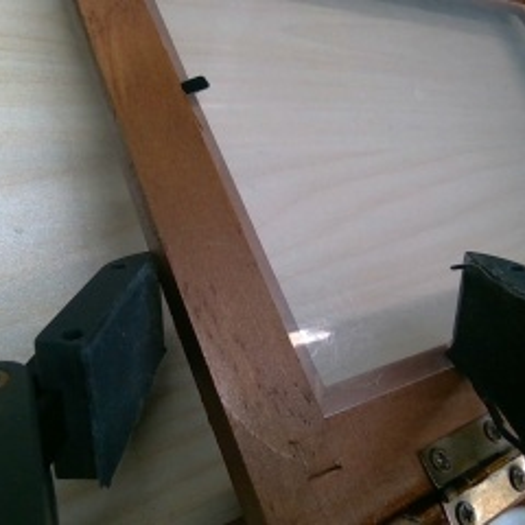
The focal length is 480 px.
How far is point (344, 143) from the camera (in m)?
0.175
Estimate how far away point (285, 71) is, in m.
0.175
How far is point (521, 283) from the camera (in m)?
0.081
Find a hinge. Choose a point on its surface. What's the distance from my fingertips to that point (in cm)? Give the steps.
Where the fingertips would meet: pixel (311, 294), depth ~ 11.4 cm
Hinge: pixel (477, 471), depth ~ 8.6 cm
Ahead = object depth - fingertip depth = 8.6 - 11.4 = -2.8 cm
Right of the fingertips ~ 2.8 cm
Down from the fingertips ~ 3.1 cm
Straight-line distance = sqrt(ahead**2 + right**2 + down**2) = sqrt((-2.8)**2 + 2.8**2 + 3.1**2) = 5.0 cm
